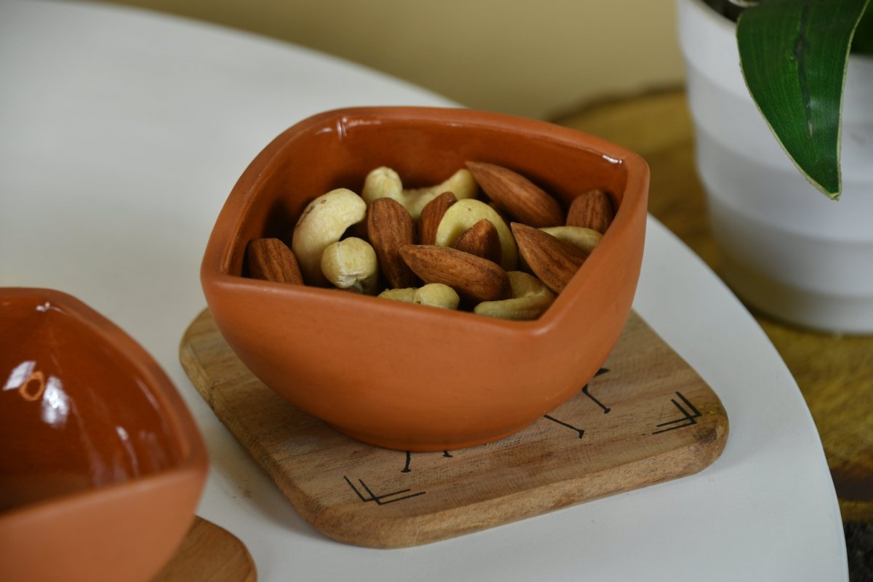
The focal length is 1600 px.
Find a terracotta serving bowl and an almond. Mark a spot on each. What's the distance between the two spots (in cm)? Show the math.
Terracotta serving bowl: pixel (414, 341), depth ≈ 31.0 cm
Almond: pixel (459, 271), depth ≈ 33.3 cm
Gap across the image ≈ 1.7 cm
Depth gap = 33.3 - 31.0 = 2.3 cm
Straight-line distance = √(gap across the image² + depth gap²) = √(1.7² + 2.3²) = 2.9 cm
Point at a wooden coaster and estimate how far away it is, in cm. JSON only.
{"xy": [472, 480], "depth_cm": 33.1}
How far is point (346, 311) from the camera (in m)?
0.31
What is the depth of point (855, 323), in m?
0.45
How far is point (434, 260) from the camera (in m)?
0.34
